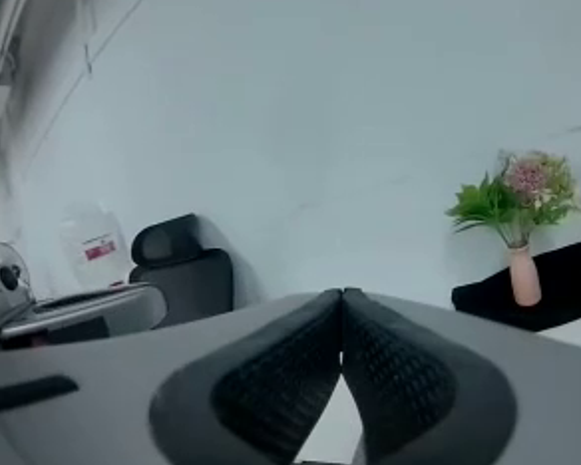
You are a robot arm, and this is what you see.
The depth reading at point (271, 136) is 86.9 cm.
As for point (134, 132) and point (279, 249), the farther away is point (134, 132).
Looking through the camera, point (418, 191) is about 68.2 cm away.
